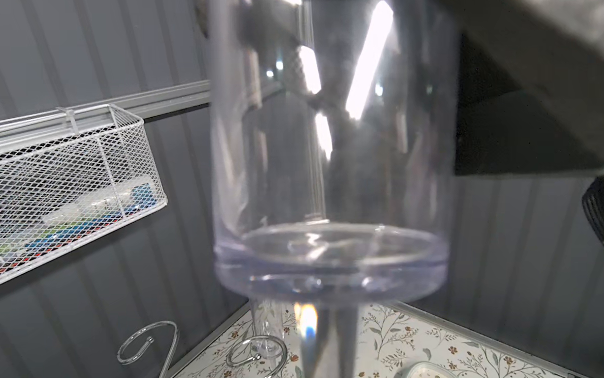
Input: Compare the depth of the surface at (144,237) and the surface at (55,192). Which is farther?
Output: The surface at (144,237)
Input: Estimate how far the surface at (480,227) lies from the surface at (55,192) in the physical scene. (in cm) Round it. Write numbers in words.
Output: Sixty-six centimetres
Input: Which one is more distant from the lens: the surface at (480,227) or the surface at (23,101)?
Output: The surface at (480,227)
